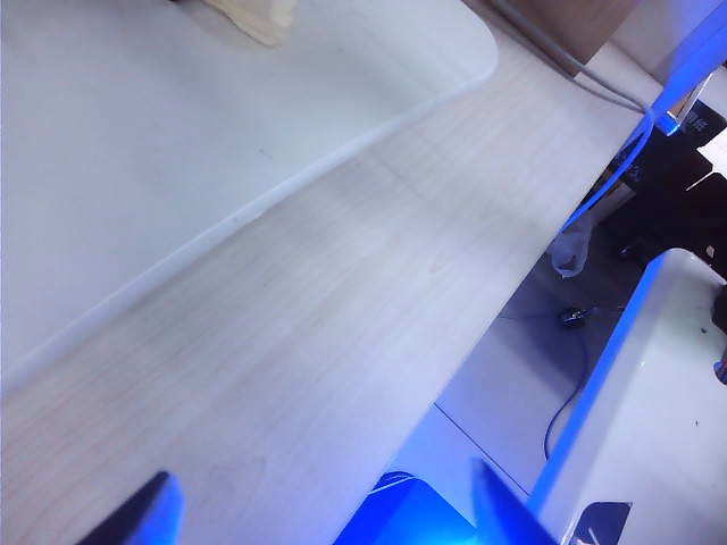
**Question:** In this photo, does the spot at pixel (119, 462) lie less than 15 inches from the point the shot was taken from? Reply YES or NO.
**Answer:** YES

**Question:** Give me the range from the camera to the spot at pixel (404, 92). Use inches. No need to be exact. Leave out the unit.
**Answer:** 14

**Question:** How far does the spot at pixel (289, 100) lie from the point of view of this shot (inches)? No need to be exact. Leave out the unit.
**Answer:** 12

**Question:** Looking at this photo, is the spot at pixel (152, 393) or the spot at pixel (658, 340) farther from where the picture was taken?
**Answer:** spot at pixel (658, 340)

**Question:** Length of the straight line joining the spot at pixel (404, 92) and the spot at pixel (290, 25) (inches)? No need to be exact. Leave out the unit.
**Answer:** 3

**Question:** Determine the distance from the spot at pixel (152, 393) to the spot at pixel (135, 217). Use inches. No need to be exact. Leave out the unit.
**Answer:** 4

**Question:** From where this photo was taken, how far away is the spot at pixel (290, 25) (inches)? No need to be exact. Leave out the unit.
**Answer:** 14

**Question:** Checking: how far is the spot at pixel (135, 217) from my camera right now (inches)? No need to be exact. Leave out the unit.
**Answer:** 10

